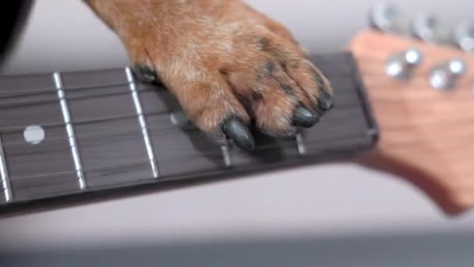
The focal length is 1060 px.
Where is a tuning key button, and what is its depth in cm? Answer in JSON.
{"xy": [389, 19], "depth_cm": 50.0}
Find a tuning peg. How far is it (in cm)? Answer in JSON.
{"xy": [447, 74], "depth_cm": 48.7}
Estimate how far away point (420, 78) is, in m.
0.484
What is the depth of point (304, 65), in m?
0.408
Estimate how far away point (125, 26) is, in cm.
42.3
